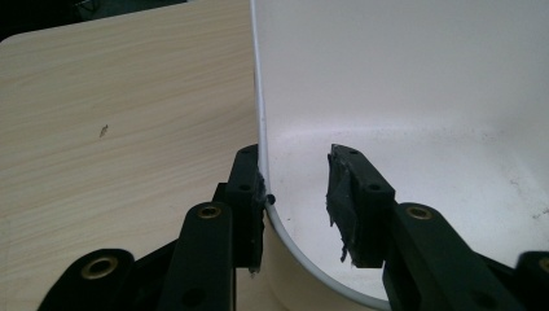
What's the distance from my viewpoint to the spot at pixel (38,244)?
21.3 cm
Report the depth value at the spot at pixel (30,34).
37.6 cm
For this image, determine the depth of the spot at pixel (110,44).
36.5 cm
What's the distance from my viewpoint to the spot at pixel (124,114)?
29.2 cm
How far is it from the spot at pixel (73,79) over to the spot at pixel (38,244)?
19.8 cm
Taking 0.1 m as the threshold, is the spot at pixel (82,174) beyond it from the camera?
Yes
